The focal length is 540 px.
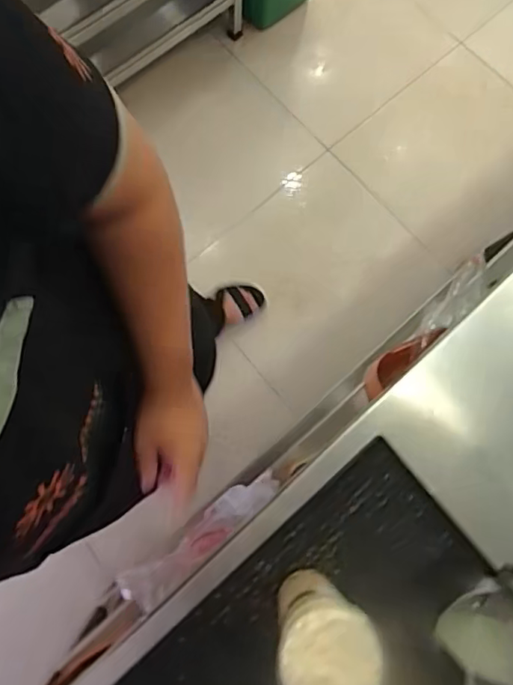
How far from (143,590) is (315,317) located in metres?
0.846

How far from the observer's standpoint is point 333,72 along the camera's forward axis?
1610 millimetres

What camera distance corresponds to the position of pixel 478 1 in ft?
5.971

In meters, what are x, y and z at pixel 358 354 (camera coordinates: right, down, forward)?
(0.262, 0.003, 1.479)

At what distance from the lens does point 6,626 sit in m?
1.507

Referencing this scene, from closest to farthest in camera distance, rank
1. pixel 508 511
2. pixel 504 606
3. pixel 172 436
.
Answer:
pixel 172 436, pixel 504 606, pixel 508 511

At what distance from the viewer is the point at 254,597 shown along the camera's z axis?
0.709 m

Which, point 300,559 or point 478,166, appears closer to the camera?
point 300,559

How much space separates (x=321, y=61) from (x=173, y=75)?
1.580 feet

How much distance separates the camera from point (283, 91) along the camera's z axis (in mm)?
1562

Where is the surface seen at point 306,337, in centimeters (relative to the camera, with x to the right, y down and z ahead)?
(13.2, -4.2, 151.5)

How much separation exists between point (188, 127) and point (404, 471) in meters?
1.249

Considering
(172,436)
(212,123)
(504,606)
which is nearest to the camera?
(172,436)

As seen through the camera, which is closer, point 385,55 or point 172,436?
point 172,436

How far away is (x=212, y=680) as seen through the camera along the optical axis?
690 mm

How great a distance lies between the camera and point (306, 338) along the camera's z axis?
1.512 metres

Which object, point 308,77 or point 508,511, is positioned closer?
point 508,511

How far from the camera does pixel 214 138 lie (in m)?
1.577

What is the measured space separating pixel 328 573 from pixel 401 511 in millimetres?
112

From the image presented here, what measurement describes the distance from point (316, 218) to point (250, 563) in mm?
1097

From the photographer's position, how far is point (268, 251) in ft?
5.202

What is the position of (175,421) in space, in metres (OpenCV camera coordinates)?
(-0.083, 0.067, 0.563)

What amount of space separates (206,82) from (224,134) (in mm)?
170
